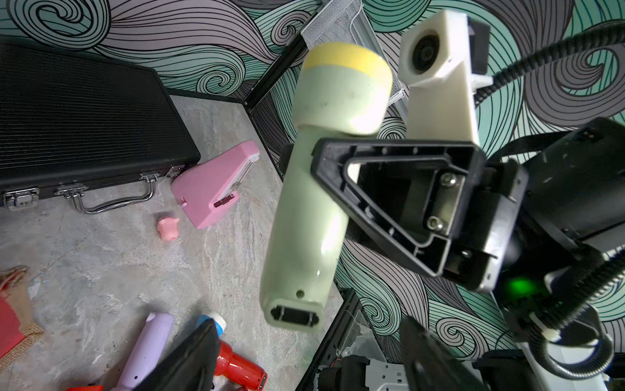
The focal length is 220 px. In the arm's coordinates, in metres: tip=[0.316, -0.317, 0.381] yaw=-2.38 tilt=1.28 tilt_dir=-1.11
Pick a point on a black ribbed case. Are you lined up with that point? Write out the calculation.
Black ribbed case: at (85, 129)
Spot straight below the gripper: (289, 328)
Gap right in the picture ≈ -0.178 m
Gap up in the picture ≈ 0.267 m
Picture right, in the arm's axes = (cos(yaw), sin(yaw)) = (cos(-2.38), sin(-2.38)) = (-0.724, -0.690)
Picture up, in the arm's axes = (-sin(yaw), cos(yaw)) = (0.690, -0.724)
Move = gap right * picture right + gap up * picture up = -0.178 * (-0.724, -0.690) + 0.267 * (0.690, -0.724) = (0.313, -0.070) m
Target = tip + move = (0.316, -0.317) + (0.313, -0.070) = (0.629, -0.387) m
Distance to move = sqrt(0.313^2 + (-0.070)^2) = 0.321 m
Lined up (within 0.02 m)? 0.321 >= 0.02, so no
